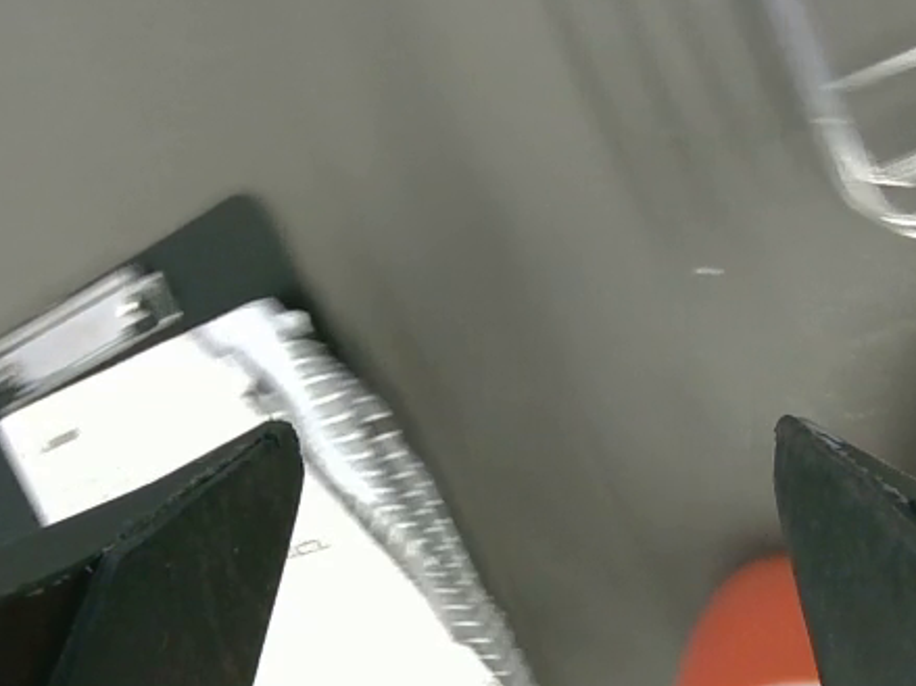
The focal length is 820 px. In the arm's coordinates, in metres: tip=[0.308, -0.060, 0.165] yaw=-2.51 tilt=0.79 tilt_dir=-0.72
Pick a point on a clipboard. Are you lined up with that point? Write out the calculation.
Clipboard: pixel (218, 261)
Going straight down, the gripper lands at: (627, 344)
Error right in the picture ~ -0.162 m
Error up in the picture ~ 0.029 m
Picture right, in the arm's axes = (cos(yaw), sin(yaw)) = (cos(-2.51), sin(-2.51)) = (-0.807, -0.590)
Picture up, in the arm's axes = (-sin(yaw), cos(yaw)) = (0.590, -0.807)
Move = error right * picture right + error up * picture up = -0.162 * (-0.807, -0.590) + 0.029 * (0.590, -0.807) = (0.148, 0.072) m
Target = tip + move = (0.308, -0.060) + (0.148, 0.072) = (0.456, 0.012) m
Length of the move = sqrt(0.148**2 + 0.072**2) = 0.165 m
Lined up (within 0.02 m)? 0.165 >= 0.02, so no
